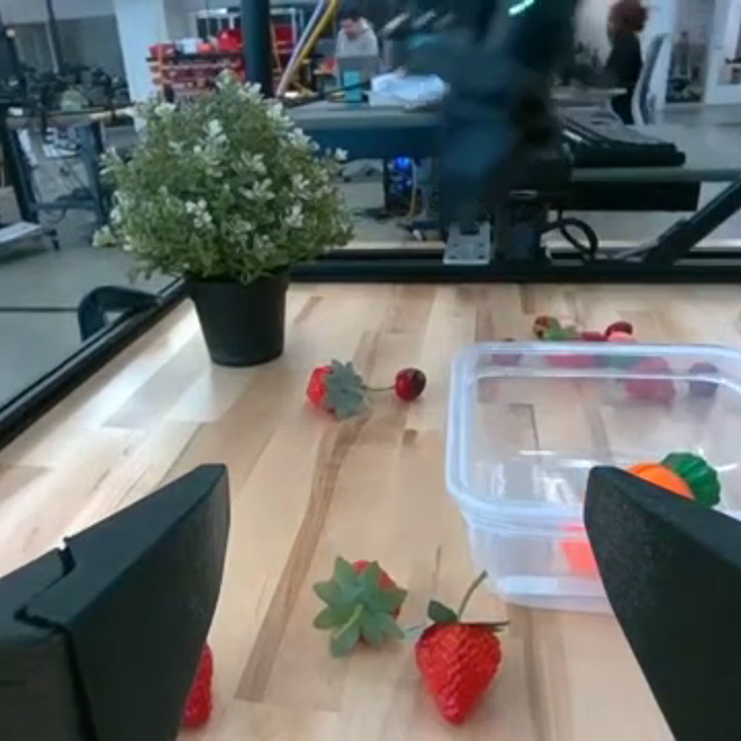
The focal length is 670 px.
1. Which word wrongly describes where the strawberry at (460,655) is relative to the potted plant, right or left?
left
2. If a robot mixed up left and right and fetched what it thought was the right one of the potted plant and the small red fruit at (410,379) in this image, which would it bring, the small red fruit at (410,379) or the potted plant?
the potted plant
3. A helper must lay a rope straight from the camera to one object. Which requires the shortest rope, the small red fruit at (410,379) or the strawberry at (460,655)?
the strawberry
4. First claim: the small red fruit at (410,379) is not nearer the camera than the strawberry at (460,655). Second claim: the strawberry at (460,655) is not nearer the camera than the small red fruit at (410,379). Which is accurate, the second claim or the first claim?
the first claim
